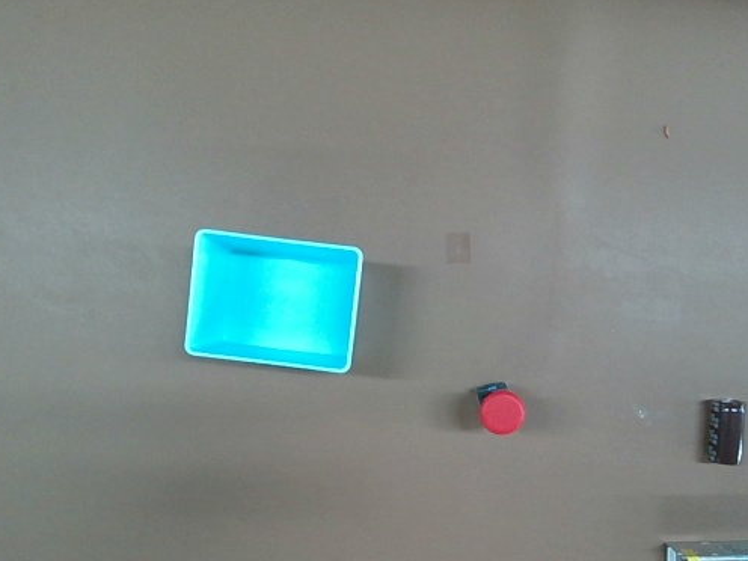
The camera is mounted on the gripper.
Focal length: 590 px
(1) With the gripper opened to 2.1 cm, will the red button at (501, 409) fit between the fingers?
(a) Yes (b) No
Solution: (b) No
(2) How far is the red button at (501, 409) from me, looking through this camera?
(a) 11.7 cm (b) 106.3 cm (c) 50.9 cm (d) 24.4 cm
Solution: (c) 50.9 cm
